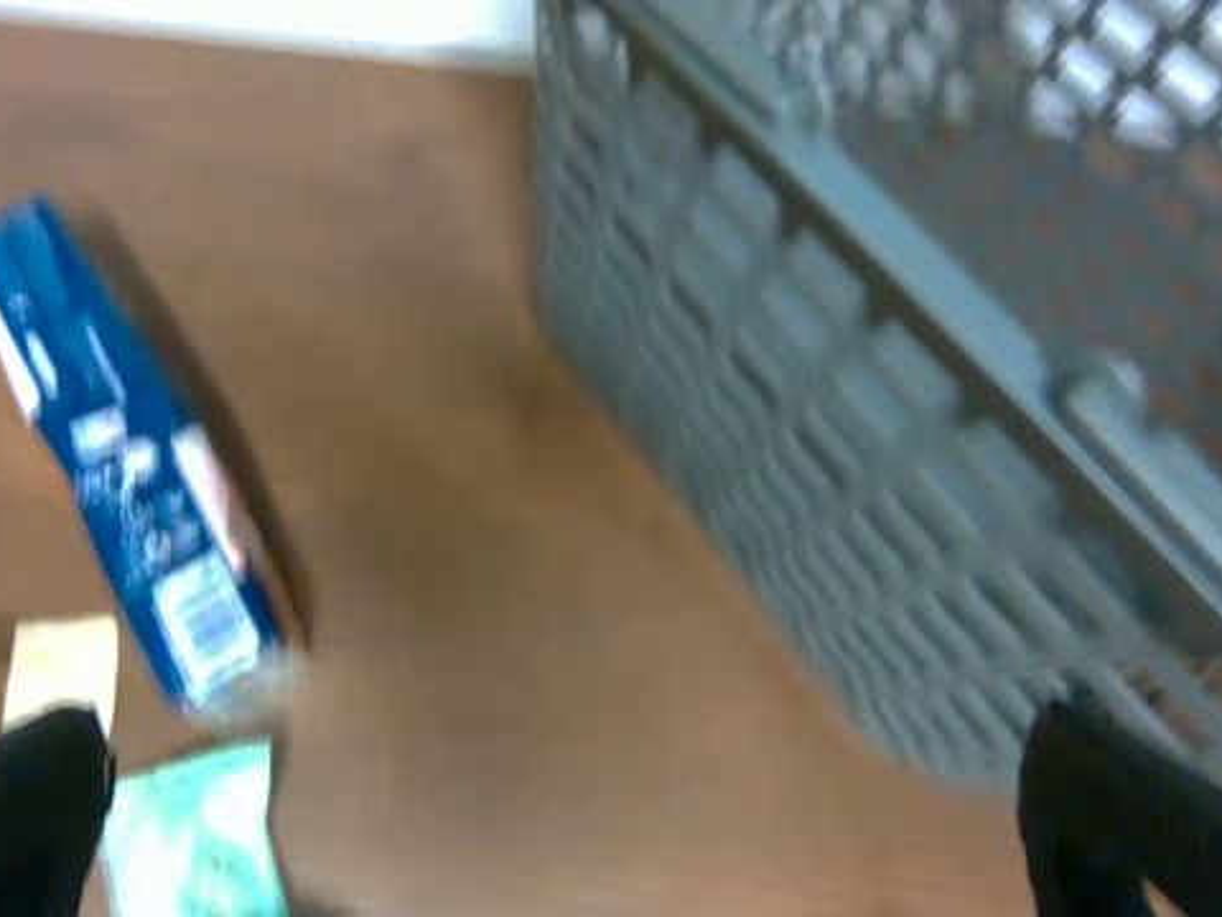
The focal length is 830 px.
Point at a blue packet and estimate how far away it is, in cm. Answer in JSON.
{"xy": [171, 526], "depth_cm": 35.9}
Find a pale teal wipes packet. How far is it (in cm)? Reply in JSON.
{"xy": [187, 854], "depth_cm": 33.5}
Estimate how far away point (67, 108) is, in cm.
53.5
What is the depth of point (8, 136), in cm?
52.1
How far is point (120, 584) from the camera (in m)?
0.351
